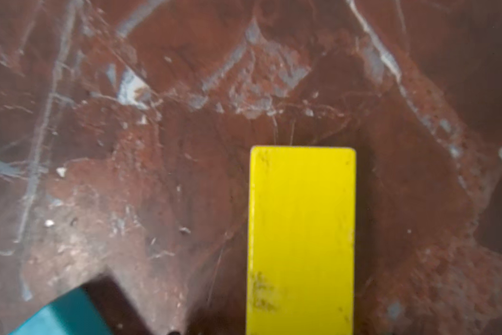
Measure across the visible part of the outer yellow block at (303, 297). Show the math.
Physical size ≈ 2.9 cm
Edge pixels: (247, 296), (353, 298)
Size in pixels = √((353 - 247)² + (298 - 296)²) = 106 px
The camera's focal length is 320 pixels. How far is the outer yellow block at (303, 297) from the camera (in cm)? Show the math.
Distance = focal length × physical size / size in pixels = 320 × 2.9 / 106 = 8.8 cm
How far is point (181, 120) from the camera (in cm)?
10.2
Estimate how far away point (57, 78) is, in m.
0.10
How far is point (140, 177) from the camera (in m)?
0.10
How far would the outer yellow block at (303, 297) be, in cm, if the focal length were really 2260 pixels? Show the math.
Distance = focal length × physical size / size in pixels = 2260 × 2.9 / 106 = 61.8 cm
